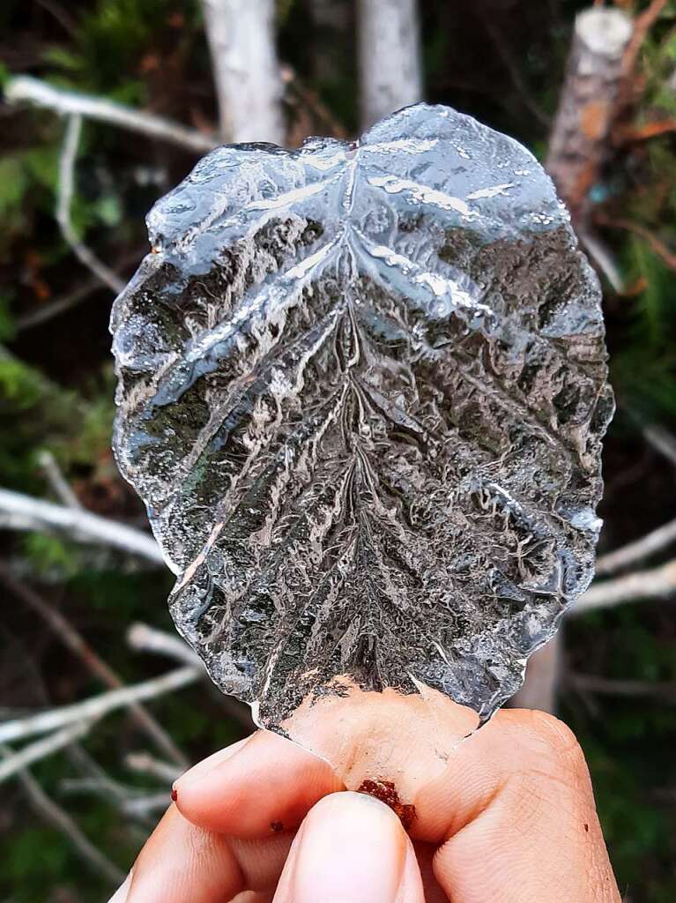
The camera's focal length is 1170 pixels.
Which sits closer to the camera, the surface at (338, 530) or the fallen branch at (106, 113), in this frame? the surface at (338, 530)
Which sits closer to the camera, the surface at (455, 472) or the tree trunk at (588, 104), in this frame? the surface at (455, 472)
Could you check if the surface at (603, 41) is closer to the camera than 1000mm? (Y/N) Y
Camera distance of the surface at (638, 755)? 42.0in
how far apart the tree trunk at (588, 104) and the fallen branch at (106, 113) 12.2in
